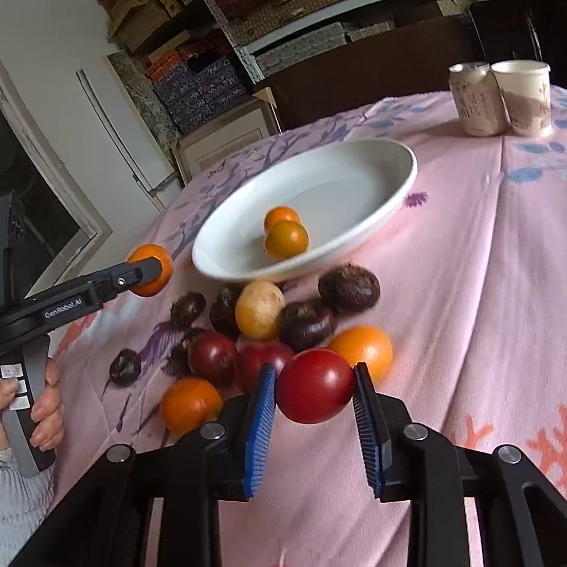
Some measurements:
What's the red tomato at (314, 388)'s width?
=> 3.0 cm
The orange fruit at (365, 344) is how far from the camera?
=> 16.4 cm
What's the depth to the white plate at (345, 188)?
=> 34.6 cm
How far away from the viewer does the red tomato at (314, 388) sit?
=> 10.6 cm
